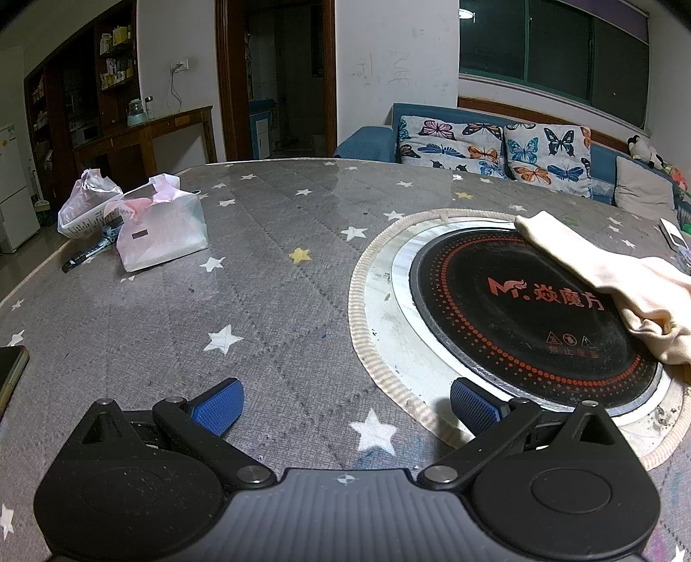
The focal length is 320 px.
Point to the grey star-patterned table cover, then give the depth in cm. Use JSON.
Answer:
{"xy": [258, 302], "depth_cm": 21.1}

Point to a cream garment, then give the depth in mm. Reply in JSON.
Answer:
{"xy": [613, 276], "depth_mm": 214}

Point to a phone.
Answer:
(11, 371)

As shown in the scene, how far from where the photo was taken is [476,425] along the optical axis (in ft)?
0.358

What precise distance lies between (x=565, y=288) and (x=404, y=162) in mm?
1488

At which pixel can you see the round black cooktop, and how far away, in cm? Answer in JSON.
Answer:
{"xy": [526, 311], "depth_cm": 20.7}

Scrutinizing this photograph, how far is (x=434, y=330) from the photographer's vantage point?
7.61 inches

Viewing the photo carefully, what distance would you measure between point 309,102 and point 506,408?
3771 mm

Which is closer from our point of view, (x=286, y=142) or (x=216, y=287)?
(x=216, y=287)

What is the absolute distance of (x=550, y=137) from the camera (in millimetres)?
1424

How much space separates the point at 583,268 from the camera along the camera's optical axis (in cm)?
23.8

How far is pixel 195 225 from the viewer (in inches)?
10.23

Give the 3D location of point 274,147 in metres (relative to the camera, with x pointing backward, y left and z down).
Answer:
(-3.285, 0.838, -1.784)

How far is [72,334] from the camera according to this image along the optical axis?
0.182m

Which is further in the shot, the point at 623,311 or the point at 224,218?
the point at 224,218

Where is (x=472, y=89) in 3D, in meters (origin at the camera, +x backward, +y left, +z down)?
(-1.834, -0.914, -1.565)

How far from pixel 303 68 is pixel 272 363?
381.0 cm

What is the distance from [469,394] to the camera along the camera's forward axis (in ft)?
0.382

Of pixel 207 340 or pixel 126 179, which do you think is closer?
pixel 207 340

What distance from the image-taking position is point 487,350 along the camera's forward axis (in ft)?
0.590

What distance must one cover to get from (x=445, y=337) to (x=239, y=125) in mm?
2494
